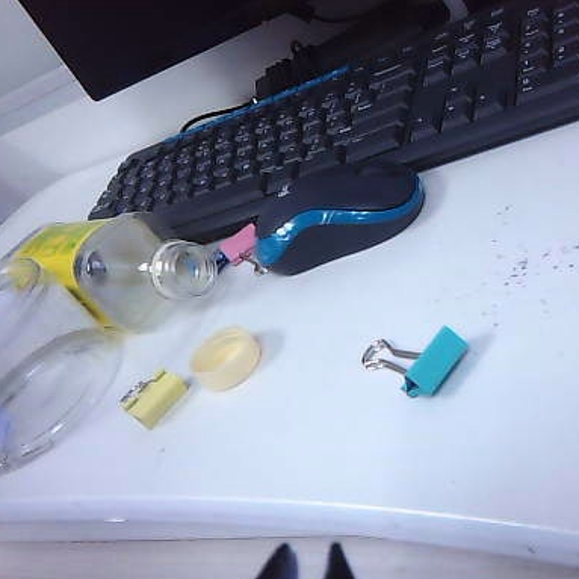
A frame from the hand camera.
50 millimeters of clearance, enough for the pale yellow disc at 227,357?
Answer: Yes
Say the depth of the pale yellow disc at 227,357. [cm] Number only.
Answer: 31.8
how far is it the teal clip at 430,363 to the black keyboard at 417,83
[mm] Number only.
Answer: 237
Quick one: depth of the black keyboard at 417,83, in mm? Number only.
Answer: 427
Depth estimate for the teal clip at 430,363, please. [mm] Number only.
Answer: 247
